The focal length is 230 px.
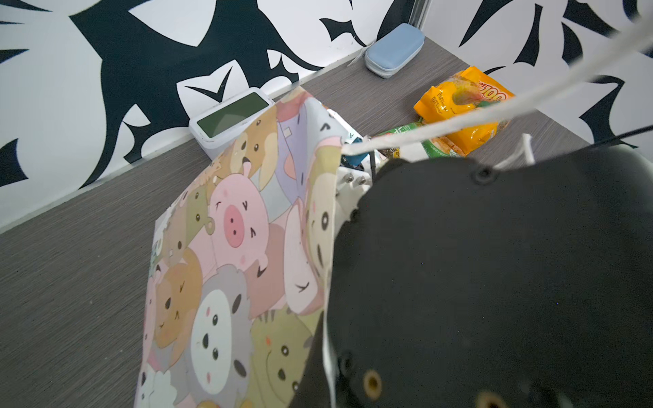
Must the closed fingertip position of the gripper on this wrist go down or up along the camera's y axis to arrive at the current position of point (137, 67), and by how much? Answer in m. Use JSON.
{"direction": "up", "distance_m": 0.219}

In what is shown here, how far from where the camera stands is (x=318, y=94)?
1.581 feet

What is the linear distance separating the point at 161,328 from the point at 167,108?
13.02 inches

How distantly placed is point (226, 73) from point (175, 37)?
0.089 m

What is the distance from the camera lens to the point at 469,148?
399mm

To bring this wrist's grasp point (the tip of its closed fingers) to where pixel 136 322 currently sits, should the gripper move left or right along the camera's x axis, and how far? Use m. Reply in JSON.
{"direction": "left", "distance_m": 0.237}

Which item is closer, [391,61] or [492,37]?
[391,61]

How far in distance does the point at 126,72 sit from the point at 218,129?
0.132 meters

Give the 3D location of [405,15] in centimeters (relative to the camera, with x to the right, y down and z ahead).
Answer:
(19.9, -47.0, 63.9)

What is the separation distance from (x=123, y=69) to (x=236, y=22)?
0.175 meters

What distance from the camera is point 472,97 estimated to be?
430 millimetres

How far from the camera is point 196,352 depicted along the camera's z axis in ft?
0.514

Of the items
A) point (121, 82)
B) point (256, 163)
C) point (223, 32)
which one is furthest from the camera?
point (223, 32)

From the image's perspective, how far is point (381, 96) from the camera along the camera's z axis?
0.496 m

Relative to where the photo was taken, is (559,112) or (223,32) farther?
(559,112)

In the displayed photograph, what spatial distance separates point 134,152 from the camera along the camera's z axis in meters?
0.389

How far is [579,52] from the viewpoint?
0.468 metres

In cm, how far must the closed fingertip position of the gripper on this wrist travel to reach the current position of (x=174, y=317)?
16.5

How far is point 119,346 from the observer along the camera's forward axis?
0.261 meters

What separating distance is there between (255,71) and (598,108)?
0.726 meters

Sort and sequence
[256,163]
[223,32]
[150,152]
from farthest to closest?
[150,152]
[223,32]
[256,163]

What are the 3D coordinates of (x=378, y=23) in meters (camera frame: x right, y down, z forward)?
(0.114, -0.412, 0.587)

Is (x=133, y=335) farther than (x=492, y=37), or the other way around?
(x=492, y=37)

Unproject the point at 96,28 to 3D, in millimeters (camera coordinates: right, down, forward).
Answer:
(-287, -187, 275)

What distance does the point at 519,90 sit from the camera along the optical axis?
581mm

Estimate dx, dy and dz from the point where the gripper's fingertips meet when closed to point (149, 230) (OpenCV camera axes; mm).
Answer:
(-262, -4, 230)

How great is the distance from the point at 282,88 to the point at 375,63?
0.209 m
